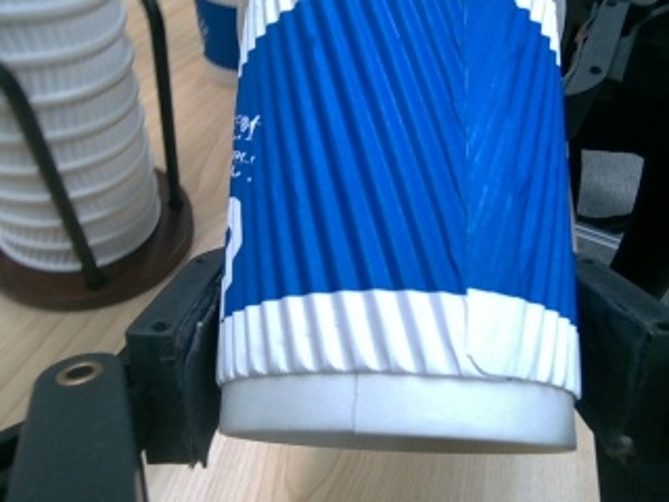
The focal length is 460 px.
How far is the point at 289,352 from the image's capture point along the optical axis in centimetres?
5.7

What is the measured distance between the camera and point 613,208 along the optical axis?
1.415 metres

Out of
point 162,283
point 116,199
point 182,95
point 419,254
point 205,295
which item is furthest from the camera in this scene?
point 182,95

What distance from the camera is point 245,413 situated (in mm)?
61

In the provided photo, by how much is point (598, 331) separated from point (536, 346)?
2.3 centimetres

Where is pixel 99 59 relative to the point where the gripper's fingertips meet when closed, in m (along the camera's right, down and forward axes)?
(-0.098, -0.078, 0.054)

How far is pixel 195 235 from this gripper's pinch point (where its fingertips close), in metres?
0.178

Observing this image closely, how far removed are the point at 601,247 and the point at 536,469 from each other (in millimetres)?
1270

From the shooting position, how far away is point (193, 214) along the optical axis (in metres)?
0.266

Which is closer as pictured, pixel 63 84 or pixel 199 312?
pixel 199 312

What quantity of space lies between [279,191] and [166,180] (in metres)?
0.230

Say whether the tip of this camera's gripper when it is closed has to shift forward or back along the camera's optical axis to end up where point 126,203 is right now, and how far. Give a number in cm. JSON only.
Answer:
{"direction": "forward", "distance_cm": 10.1}

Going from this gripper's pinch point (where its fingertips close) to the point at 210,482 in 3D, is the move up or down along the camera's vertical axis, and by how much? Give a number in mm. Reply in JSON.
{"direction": "down", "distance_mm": 84}

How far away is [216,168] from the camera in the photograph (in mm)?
308

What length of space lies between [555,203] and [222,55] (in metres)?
0.350

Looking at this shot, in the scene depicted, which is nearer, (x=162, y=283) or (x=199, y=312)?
(x=199, y=312)

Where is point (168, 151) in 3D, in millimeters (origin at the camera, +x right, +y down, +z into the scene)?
(-85, -51, 233)

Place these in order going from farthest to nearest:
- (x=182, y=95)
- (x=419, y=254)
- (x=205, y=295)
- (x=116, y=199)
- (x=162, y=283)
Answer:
(x=182, y=95) → (x=162, y=283) → (x=116, y=199) → (x=205, y=295) → (x=419, y=254)

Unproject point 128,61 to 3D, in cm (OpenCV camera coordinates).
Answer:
(-8.4, -7.7, 18.4)

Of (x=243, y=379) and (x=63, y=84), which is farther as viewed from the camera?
(x=63, y=84)

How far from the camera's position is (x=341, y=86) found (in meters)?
0.062

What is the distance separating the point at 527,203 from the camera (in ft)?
0.202

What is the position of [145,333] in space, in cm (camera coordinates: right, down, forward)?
(-2.8, 1.2, 6.6)

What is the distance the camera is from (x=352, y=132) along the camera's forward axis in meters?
0.061

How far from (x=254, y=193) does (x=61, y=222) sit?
0.554 feet

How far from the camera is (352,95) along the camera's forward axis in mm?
61

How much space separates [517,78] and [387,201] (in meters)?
0.028
